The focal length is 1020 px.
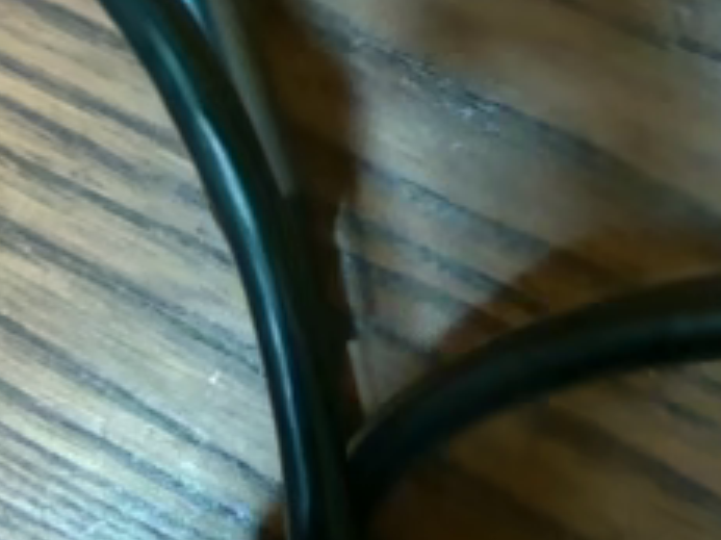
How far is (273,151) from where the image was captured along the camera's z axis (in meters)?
0.089

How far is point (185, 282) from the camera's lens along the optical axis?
0.312 feet

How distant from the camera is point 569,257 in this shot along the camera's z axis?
0.288 feet

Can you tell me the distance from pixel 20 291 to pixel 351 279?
0.109 ft

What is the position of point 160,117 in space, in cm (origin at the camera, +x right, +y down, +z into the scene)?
(-1.8, -1.4, 9.2)

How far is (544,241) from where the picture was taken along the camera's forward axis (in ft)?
0.289

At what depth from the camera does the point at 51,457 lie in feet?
0.334

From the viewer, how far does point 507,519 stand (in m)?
0.094

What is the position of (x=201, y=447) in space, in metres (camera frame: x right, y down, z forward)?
(-0.016, 0.017, 0.098)

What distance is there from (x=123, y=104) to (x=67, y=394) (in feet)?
0.097

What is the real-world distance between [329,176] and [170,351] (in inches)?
0.92

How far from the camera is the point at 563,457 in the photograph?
9.2 centimetres

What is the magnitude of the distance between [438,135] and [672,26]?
0.069ft

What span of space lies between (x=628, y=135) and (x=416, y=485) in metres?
0.037

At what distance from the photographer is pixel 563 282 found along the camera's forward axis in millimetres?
88

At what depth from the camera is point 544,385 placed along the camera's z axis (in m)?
0.087

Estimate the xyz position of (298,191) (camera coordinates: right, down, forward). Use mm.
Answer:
(-6, -7, 91)
